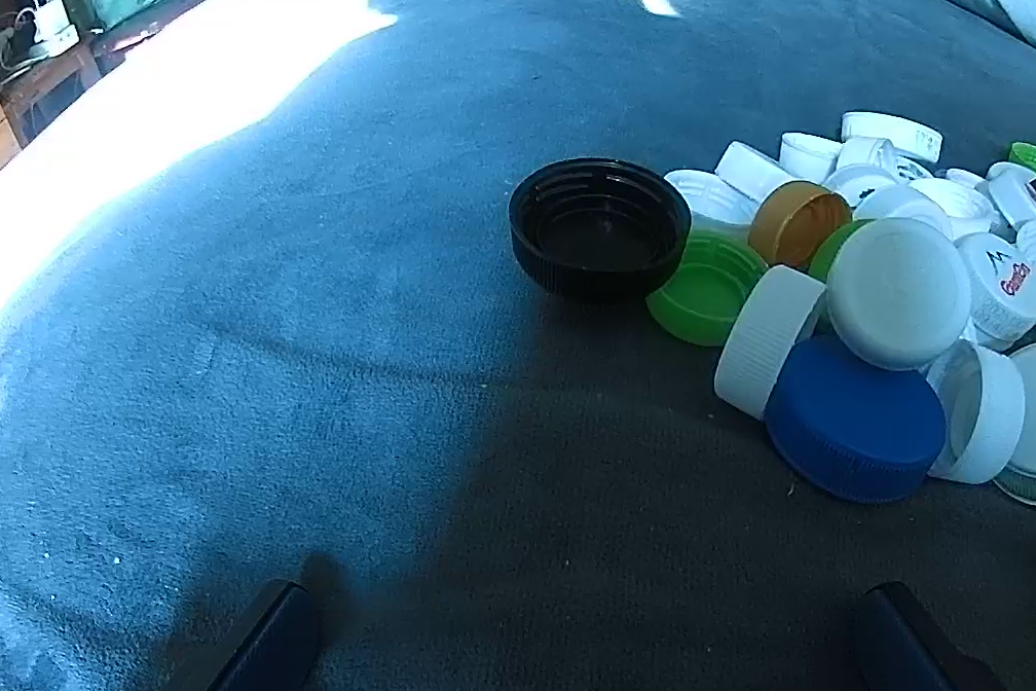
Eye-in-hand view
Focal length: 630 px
Which way, right or left, should you tell someone standing behind the camera and facing the same way to turn so the blue bed cover at pixel (270, 332) is straight ahead? Left.
If the large black cap at pixel (599, 228) is going to bump into the blue cap at pixel (856, 420) by moving sideways, it has to move which way in the picture, right or left? Right.
If the left and right halves of the photo were swapped, would the blue cap at pixel (856, 420) end up in the right half? No.
If y grows downward from the top of the photo, does the blue cap at pixel (856, 420) have a smaller y than the large black cap at pixel (599, 228)? No.
